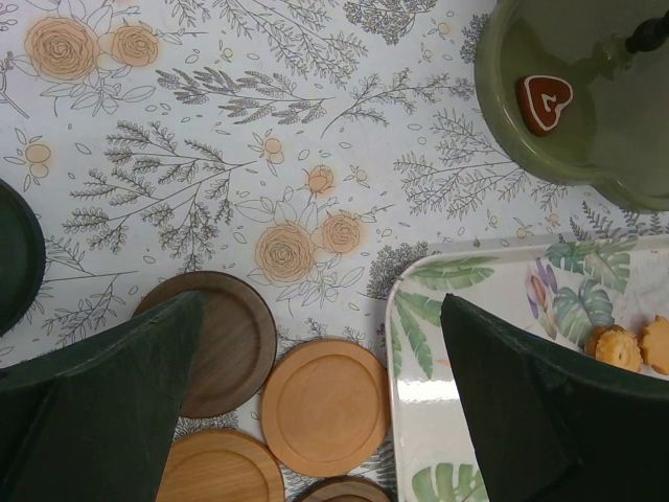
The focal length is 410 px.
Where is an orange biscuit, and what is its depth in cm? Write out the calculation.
Pixel: (653, 344)
Edges: (654, 320), (654, 369)
Span in pixels = 369 - 320 = 49 px
True span ≈ 3.9 cm
Depth = focal length · true span / span in pixels = 410 · 3.9 / 49 = 32.6 cm
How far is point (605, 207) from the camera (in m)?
0.340
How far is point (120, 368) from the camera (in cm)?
9.1
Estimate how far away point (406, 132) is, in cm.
29.7
